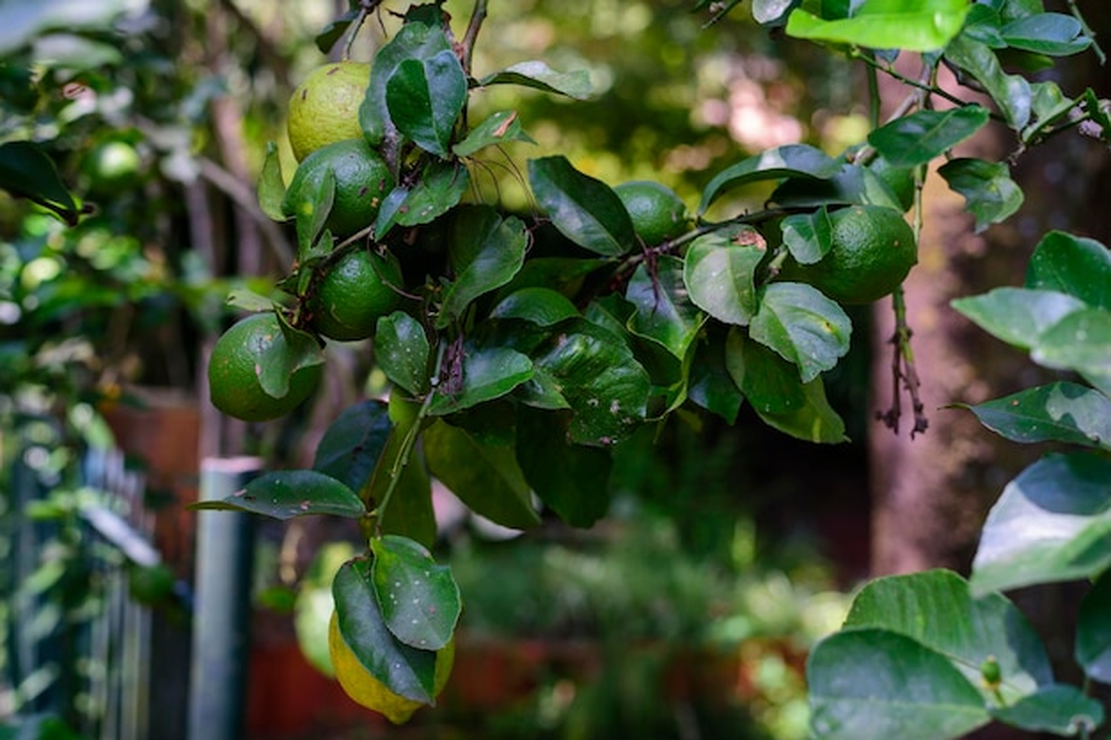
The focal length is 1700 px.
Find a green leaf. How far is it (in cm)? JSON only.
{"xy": [957, 627], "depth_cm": 62.0}
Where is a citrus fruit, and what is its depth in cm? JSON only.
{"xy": [861, 256], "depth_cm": 79.2}
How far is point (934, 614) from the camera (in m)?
0.623
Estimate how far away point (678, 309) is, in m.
0.797
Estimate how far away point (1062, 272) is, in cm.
65.6
